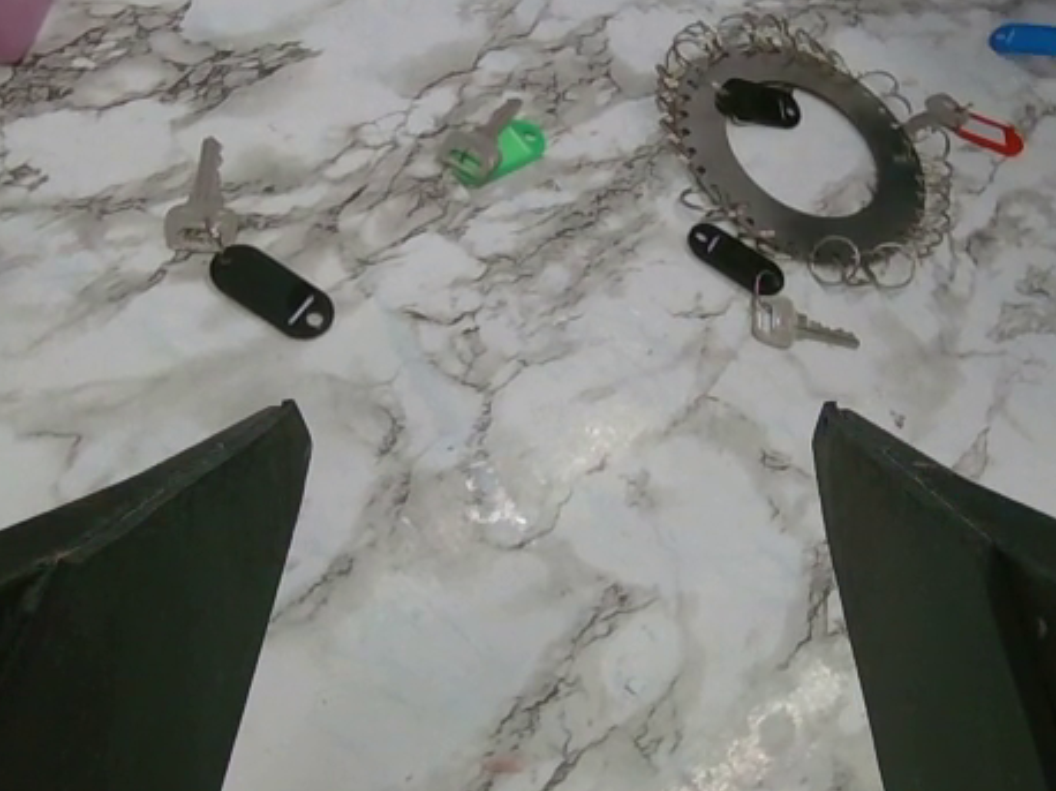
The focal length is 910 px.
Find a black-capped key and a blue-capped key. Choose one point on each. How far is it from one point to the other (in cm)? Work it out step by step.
Black-capped key: at (250, 275), depth ≈ 33.1 cm
Blue-capped key: at (1054, 42), depth ≈ 55.5 cm
Difference across the image ≈ 44.0 cm
Depth difference = 55.5 − 33.1 = 22.4 cm
Total distance = √(difference across the image² + depth difference²) = √(44.0² + 22.4²) = 49.4 cm
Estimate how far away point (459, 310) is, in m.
0.355
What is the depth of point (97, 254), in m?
0.320
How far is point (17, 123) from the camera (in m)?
0.335
